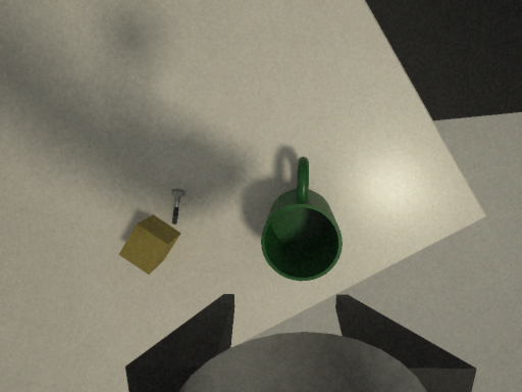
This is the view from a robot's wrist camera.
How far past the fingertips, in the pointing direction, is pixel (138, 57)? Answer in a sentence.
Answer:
To be level with pixel (138, 57), the gripper must still advance 23 centimetres.
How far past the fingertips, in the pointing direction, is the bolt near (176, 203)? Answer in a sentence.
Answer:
To be level with the bolt near (176, 203), the gripper must still advance 20 centimetres.
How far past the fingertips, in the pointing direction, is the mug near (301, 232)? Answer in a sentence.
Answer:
To be level with the mug near (301, 232), the gripper must still advance 19 centimetres.
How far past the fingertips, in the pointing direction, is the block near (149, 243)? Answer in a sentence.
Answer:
To be level with the block near (149, 243), the gripper must still advance 17 centimetres.
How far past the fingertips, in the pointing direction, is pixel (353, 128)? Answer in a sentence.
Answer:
To be level with pixel (353, 128), the gripper must still advance 20 centimetres.
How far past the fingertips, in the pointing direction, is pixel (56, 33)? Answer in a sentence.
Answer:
To be level with pixel (56, 33), the gripper must still advance 24 centimetres.
